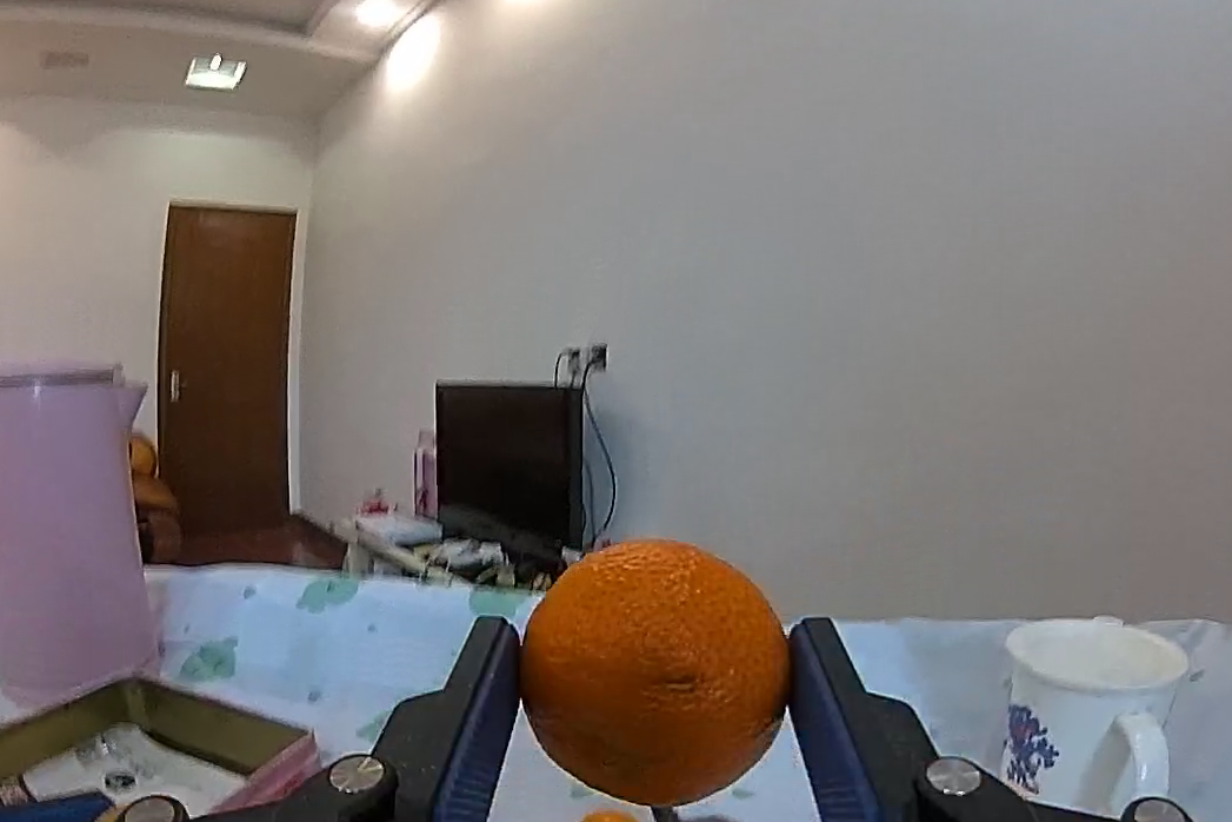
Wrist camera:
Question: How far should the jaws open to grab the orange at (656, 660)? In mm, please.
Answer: It's about 44 mm across.

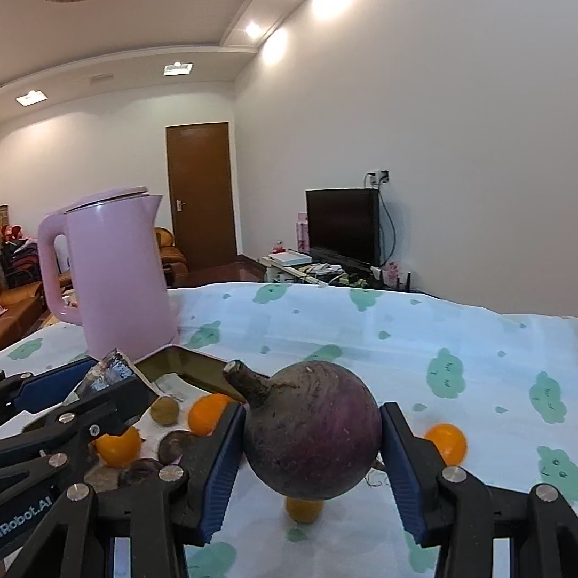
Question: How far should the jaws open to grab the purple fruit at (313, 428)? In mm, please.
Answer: It's about 44 mm across.

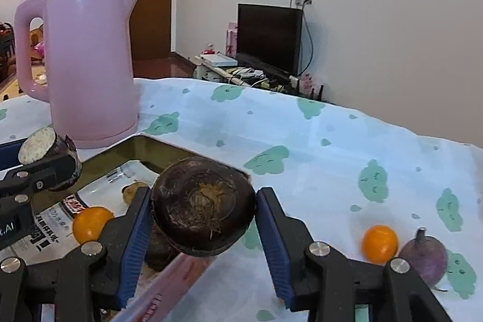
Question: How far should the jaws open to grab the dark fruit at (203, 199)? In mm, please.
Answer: It's about 41 mm across.

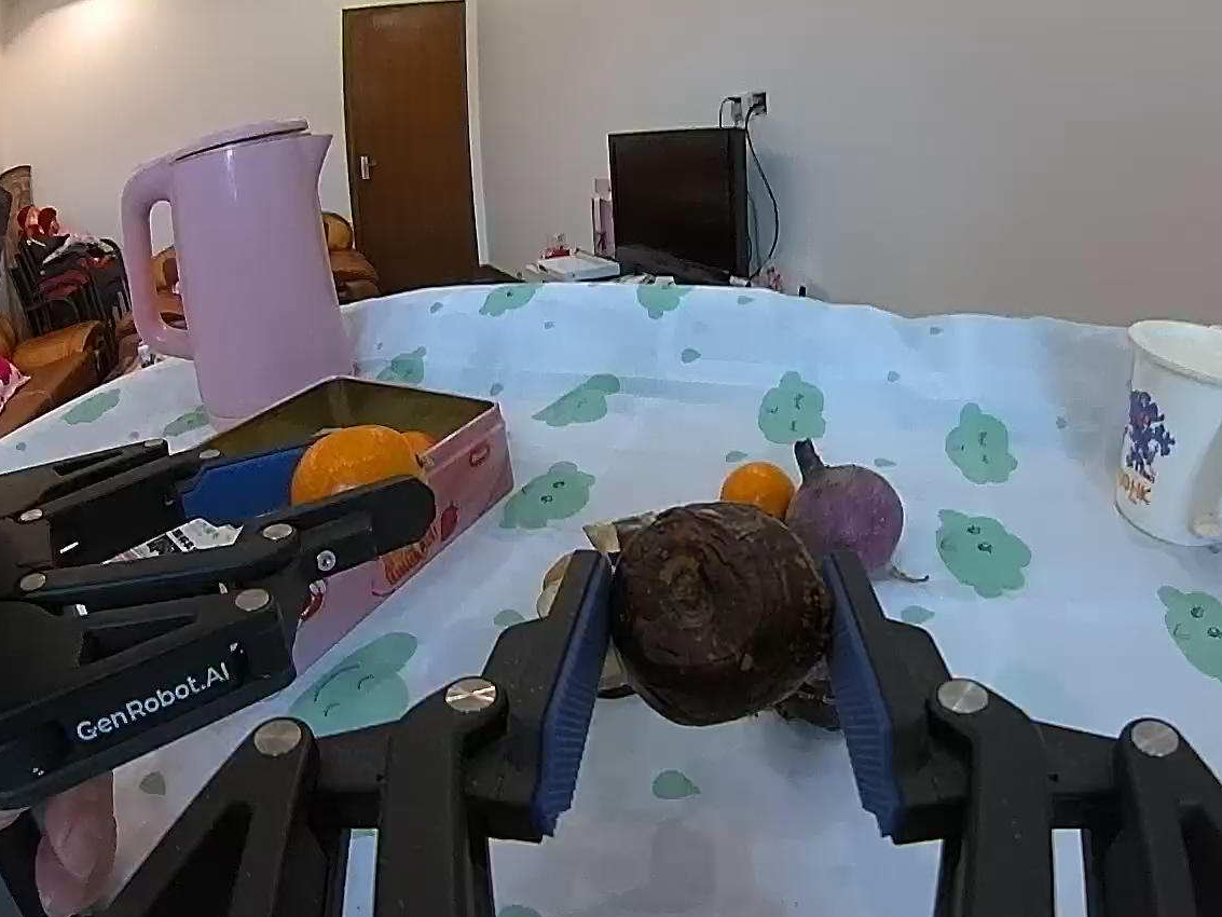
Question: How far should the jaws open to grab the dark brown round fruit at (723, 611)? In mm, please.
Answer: It's about 37 mm across.

